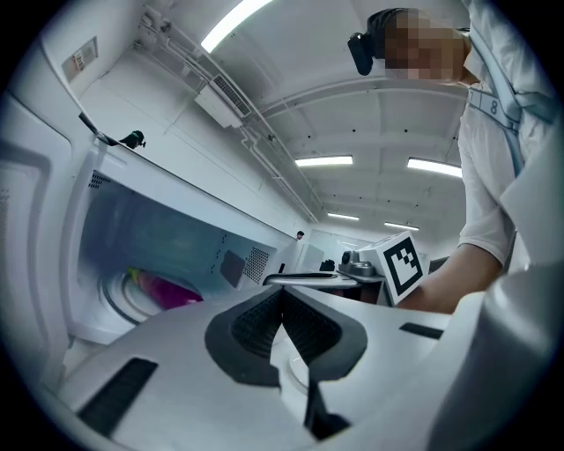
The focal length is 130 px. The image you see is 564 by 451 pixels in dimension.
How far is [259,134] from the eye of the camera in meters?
2.53

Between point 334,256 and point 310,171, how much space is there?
3573 mm

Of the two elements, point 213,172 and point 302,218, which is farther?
point 302,218

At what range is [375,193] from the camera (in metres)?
3.83

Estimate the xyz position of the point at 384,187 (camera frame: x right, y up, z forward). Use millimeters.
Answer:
(3109, 1116, 3388)

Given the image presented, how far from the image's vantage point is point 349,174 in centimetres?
358.1

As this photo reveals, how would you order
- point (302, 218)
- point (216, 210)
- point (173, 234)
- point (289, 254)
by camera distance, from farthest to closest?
point (302, 218) > point (173, 234) > point (289, 254) > point (216, 210)

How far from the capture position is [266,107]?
6.493 ft

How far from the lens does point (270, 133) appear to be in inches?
110.46

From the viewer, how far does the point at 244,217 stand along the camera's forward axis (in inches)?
7.47

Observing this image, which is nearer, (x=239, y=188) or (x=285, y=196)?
(x=239, y=188)

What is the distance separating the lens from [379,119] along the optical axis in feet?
5.36

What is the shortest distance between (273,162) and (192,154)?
2041 millimetres

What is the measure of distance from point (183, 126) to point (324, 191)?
4.79 m

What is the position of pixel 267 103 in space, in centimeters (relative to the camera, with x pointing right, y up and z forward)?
(-27.5, 228.4, 200.8)

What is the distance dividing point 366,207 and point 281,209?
3.32m

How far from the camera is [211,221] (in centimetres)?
17.0

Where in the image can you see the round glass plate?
(115, 300)
